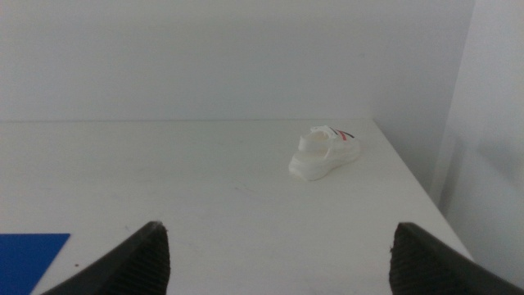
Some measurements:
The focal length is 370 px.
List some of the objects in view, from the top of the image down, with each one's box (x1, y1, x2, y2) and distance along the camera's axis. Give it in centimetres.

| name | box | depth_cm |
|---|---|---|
| white shoe | [289, 126, 360, 181] | 47.8 |
| blue mat | [0, 234, 70, 295] | 34.4 |

